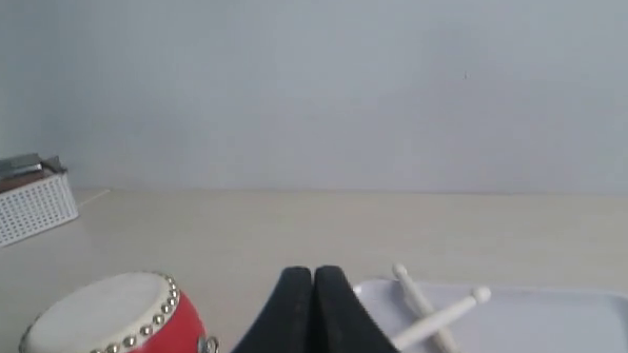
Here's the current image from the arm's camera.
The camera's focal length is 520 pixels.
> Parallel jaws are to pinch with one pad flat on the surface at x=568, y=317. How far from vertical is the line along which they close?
1 degree
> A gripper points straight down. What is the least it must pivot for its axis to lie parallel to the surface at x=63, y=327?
90 degrees
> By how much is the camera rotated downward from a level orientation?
20 degrees
